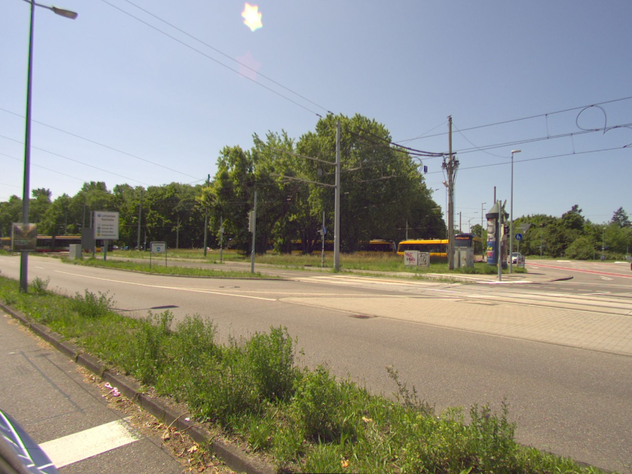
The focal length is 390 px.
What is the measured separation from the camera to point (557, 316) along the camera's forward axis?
32.2 feet

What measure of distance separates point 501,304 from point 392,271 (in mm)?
15556

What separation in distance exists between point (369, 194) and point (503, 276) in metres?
22.0

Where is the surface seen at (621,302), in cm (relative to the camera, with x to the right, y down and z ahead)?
(1058, 220, 1338)

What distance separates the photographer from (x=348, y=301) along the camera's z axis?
1205cm

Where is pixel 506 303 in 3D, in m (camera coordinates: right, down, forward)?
(6.30, 2.12, 12.84)

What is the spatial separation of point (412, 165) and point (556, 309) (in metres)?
41.9

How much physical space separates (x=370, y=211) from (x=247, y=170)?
15.3 metres

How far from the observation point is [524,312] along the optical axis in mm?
10434

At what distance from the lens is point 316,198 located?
5458cm

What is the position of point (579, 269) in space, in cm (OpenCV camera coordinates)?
(2773, 337, 4085)

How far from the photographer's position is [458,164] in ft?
89.9

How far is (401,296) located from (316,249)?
2198 inches

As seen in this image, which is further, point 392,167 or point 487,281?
point 392,167

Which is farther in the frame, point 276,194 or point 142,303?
point 276,194

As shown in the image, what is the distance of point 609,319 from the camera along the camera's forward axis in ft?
31.3

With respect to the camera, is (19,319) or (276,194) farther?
(276,194)

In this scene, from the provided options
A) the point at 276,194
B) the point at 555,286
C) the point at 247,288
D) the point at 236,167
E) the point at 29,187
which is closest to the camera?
the point at 29,187

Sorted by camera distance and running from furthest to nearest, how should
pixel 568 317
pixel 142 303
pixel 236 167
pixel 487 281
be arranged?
pixel 236 167
pixel 487 281
pixel 142 303
pixel 568 317

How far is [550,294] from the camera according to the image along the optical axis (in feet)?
51.5

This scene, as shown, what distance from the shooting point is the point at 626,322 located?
29.7 ft

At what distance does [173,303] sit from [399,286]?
35.5ft

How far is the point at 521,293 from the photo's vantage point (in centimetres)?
1586
